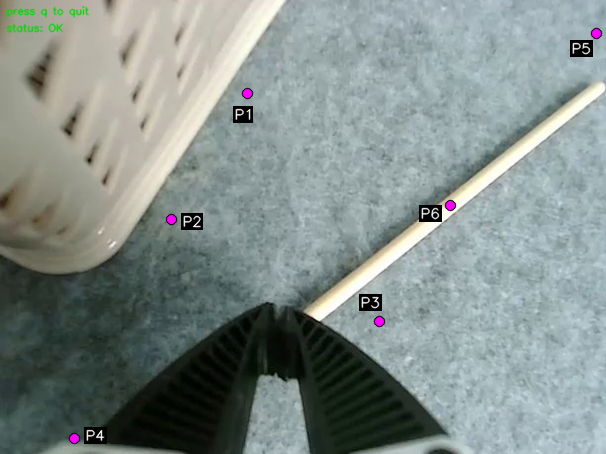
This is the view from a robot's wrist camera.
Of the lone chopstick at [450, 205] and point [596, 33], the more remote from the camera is point [596, 33].
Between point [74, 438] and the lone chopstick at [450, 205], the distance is 13.4cm.
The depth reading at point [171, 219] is 13.6cm.
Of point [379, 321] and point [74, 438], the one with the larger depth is point [379, 321].
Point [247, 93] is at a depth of 14.9cm.
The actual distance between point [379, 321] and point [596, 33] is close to 16.0cm.
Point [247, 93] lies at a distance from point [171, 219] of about 4.9cm.
